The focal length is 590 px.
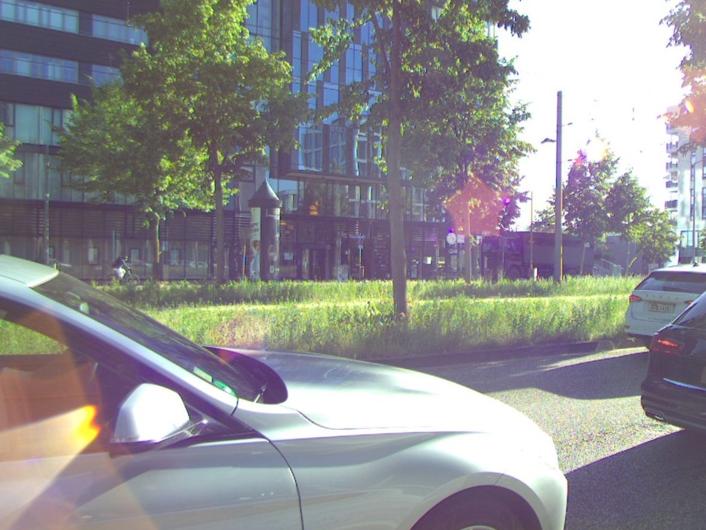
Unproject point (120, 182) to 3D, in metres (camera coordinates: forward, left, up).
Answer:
(26.07, 9.93, 3.41)

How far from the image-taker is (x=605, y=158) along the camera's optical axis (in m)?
42.2

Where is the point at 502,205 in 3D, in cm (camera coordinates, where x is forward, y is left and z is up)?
(3745, -964, 372)

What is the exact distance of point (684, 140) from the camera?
47.9 ft

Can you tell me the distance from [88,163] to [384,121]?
23972 mm

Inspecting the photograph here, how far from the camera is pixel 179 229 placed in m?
43.4

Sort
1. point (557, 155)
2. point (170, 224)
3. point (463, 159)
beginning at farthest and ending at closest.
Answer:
point (170, 224)
point (557, 155)
point (463, 159)

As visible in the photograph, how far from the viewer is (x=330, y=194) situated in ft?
160

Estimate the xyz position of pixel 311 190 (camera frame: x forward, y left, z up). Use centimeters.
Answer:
(5373, 367, 653)

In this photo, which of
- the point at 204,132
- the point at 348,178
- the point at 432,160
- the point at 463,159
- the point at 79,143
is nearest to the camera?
the point at 204,132

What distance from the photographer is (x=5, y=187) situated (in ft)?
127

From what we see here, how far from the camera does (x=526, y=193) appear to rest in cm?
3721

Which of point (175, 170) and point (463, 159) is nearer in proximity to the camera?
point (463, 159)

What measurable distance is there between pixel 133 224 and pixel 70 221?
3832 mm

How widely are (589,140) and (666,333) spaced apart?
42065 mm

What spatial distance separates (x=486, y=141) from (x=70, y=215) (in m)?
29.6

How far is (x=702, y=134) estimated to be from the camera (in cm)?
1325

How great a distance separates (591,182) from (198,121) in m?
32.5

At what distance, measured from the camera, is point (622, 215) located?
92.4 ft

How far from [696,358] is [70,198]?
41975mm

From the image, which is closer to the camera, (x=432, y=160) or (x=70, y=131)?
(x=432, y=160)

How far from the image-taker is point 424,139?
21225 millimetres

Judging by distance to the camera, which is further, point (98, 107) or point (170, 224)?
point (170, 224)
